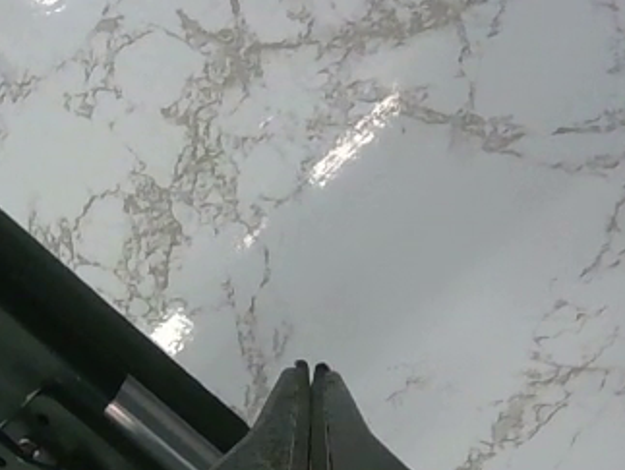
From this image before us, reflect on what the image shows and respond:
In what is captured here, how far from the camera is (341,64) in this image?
9.92 inches

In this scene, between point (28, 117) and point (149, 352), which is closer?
point (28, 117)

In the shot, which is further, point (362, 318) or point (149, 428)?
point (149, 428)

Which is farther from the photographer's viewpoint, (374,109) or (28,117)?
(28,117)

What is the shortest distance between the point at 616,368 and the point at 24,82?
24.1 cm

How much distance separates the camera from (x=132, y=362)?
0.33 metres

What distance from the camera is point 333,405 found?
121 millimetres

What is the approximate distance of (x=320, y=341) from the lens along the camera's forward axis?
0.30 meters

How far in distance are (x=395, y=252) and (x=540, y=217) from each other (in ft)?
0.17

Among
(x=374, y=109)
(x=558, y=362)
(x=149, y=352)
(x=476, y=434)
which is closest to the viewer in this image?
(x=374, y=109)

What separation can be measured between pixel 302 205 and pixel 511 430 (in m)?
0.12

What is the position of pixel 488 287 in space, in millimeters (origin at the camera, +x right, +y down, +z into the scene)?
(64, 19, 273)

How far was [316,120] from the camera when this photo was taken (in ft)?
0.86

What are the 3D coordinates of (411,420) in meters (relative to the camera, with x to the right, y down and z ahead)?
(0.040, 0.076, 0.304)

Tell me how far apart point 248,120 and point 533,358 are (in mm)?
136

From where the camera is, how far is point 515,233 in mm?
262

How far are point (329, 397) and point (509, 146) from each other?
5.96 inches

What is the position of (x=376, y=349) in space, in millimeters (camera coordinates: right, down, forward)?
(25, 45, 293)

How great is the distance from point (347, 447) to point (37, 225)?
0.23 m

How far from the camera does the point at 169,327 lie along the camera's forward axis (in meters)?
0.31

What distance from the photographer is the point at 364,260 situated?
279 mm

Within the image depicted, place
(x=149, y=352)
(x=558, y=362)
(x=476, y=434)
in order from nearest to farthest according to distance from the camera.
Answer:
(x=558, y=362) < (x=476, y=434) < (x=149, y=352)

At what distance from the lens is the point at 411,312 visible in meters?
0.28
